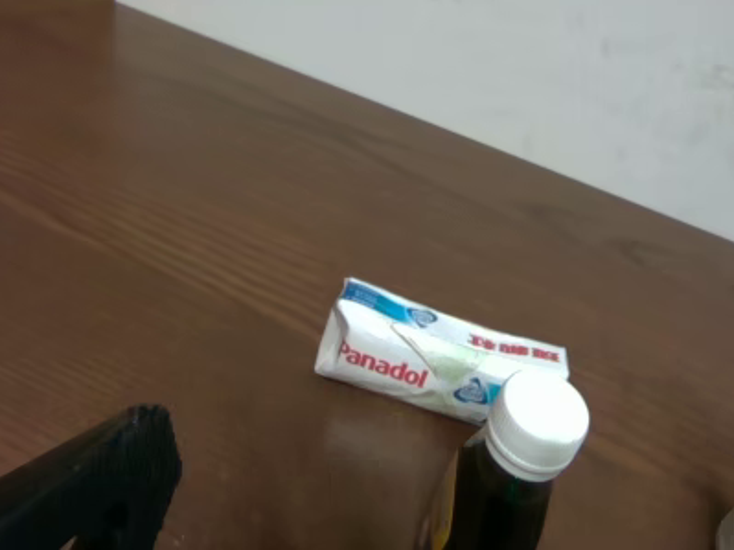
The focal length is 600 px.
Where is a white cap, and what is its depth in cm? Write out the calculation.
Pixel: (538, 422)
Opposite edges: (513, 472), (560, 377)
Size in pixels = sqrt((560 - 513)^2 + (472 - 377)^2) = 106 px
Actual size: about 3.4 cm
Distance = focal length * actual size / size in pixels = 600 * 3.4 / 106 = 19.2 cm
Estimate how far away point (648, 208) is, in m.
0.619
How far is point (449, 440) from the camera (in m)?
0.306
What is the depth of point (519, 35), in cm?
57.9
